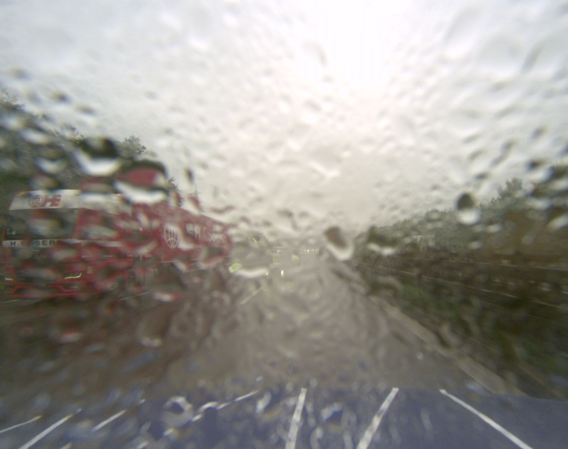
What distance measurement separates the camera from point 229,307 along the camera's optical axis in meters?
7.87

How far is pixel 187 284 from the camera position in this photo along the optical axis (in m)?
13.9

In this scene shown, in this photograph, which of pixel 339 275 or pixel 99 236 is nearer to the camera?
pixel 99 236

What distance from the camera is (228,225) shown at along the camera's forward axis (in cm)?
2357

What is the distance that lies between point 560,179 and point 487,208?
56.6ft

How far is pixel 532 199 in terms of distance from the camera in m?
35.9

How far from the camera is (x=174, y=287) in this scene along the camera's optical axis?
12984 mm

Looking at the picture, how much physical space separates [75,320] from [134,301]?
161 cm

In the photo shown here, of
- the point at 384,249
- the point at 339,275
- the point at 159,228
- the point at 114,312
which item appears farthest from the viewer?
the point at 339,275

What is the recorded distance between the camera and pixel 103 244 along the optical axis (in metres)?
9.71

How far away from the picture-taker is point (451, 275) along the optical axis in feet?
18.3

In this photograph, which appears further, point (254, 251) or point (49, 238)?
point (254, 251)

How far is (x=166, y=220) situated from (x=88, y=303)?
5062 mm

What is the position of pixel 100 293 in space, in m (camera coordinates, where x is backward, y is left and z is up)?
(-9.37, 6.10, -2.37)

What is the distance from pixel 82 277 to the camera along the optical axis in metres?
8.86

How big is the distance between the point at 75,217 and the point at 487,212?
186 ft

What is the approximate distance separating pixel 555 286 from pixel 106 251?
11.6m

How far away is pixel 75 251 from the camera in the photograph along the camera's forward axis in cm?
886

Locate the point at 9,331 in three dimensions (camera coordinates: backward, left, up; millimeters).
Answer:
(-6473, 6238, -2492)

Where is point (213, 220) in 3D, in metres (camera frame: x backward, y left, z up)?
(-19.97, 4.95, 0.19)

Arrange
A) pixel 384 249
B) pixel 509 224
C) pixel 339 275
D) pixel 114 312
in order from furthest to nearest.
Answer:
pixel 509 224 > pixel 339 275 > pixel 384 249 > pixel 114 312

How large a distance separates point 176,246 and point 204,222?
4.01 metres

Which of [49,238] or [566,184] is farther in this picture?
[566,184]
